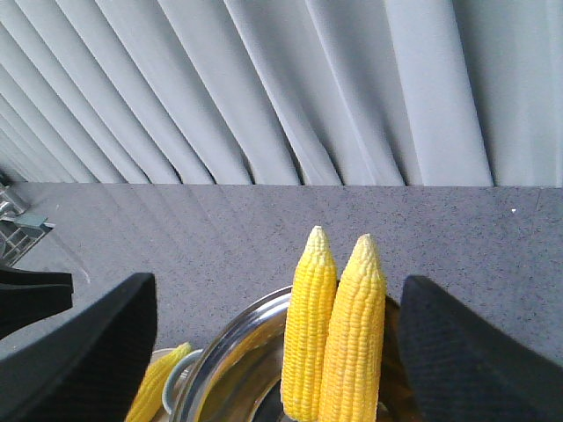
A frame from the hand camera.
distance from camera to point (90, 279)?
35.9 in
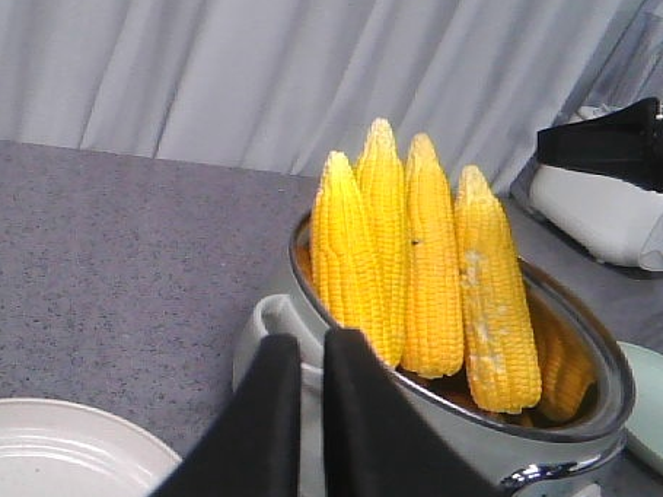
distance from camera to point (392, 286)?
19.6 in
